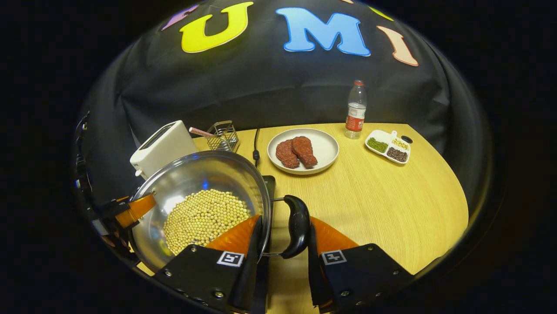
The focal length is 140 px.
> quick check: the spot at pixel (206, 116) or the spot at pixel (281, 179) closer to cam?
the spot at pixel (281, 179)
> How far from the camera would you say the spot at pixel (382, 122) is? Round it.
0.49 metres
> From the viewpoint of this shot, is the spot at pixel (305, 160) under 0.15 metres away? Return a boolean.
false
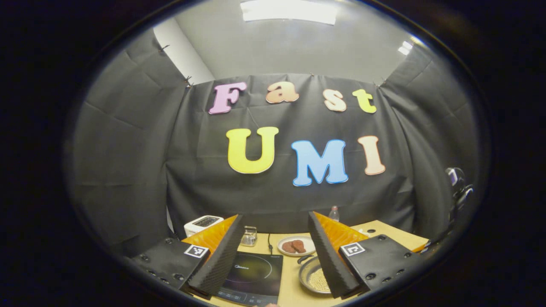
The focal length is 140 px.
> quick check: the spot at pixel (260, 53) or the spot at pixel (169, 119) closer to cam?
the spot at pixel (169, 119)
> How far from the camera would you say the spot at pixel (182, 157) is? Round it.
0.85 metres
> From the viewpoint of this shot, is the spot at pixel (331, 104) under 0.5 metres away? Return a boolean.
false
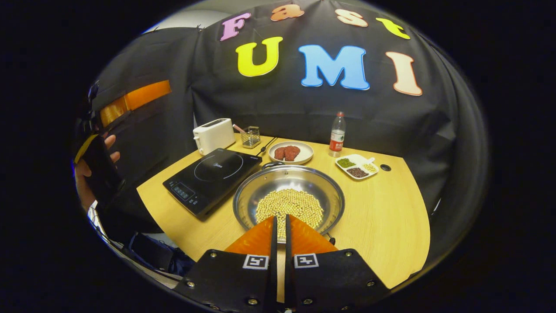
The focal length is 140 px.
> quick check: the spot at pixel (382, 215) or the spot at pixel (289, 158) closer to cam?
the spot at pixel (382, 215)
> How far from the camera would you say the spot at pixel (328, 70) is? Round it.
0.53 metres
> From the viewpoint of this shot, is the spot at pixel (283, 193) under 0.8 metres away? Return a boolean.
true
